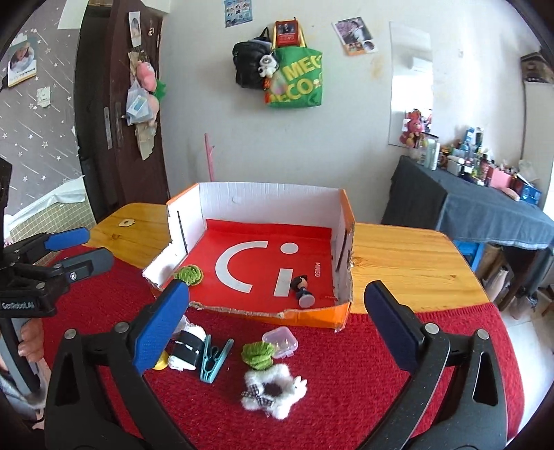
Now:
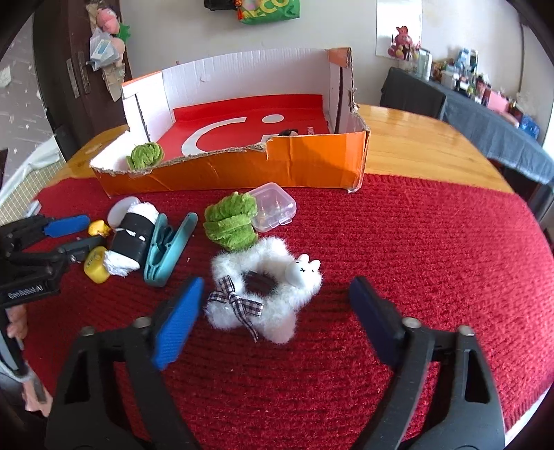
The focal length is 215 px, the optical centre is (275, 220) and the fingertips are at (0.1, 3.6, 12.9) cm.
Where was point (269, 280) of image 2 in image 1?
[278, 388]
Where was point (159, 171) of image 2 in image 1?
[209, 310]
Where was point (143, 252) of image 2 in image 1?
[198, 360]
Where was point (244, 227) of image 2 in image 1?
[266, 360]
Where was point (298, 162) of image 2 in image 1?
[302, 319]
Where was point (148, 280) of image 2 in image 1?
[203, 379]
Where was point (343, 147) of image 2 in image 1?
[332, 314]
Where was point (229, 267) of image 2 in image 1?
[255, 380]
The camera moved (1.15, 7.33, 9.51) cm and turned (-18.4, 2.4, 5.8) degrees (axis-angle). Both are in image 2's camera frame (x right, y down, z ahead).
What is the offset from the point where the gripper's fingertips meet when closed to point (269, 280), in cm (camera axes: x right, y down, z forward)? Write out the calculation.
In image 1: (278, 388)
Lens distortion: too large to triangulate
Estimated depth: about 11.1 cm
Right of the camera = (x - centre x) * depth / focal length = (269 - 275) * 11.1 / 215 = -0.3 cm
Down from the camera = (y - centre y) * depth / focal length = (280 - 220) * 11.1 / 215 = 3.1 cm
From the fingertips = (right, down, depth) - fingertips = (-0.3, 3.1, 11.1) - (0.1, 3.6, 12.9) = (-0.4, -0.5, -1.8) cm
Between the fingers? yes
